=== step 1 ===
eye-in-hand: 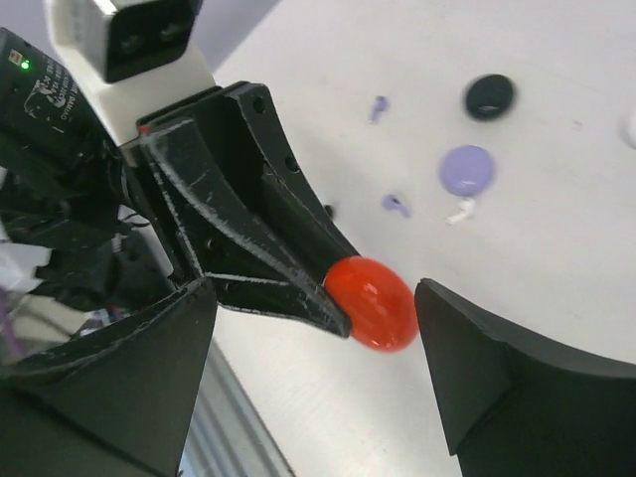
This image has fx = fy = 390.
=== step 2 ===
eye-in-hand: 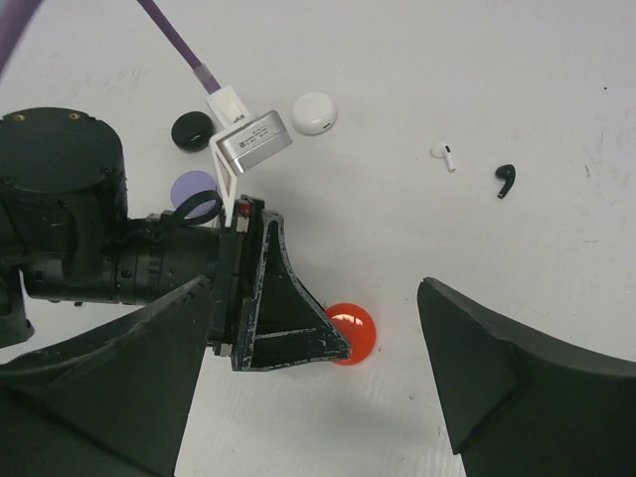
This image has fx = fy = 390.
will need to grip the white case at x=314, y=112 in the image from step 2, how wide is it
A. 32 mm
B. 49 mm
B.
